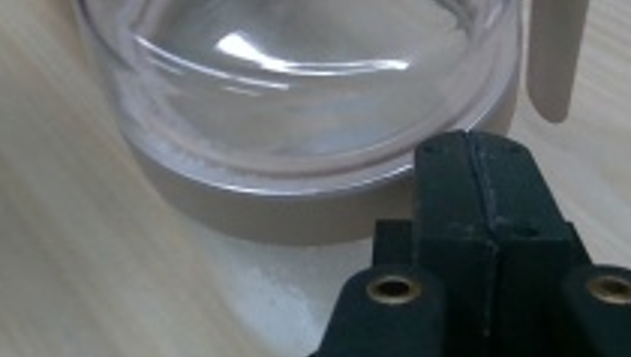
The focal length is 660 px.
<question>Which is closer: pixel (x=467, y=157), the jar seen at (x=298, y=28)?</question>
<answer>pixel (x=467, y=157)</answer>
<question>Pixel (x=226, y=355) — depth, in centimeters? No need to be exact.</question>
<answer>Somewhere near 19 centimeters.</answer>
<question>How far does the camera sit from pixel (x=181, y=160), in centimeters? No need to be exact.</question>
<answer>The depth is 11 centimeters.</answer>
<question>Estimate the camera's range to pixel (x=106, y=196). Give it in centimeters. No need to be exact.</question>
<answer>About 23 centimeters.</answer>
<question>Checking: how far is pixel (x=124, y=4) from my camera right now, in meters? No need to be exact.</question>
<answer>Pixel (x=124, y=4) sits about 0.11 meters away.</answer>
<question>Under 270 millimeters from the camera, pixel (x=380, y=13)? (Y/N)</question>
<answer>Y</answer>
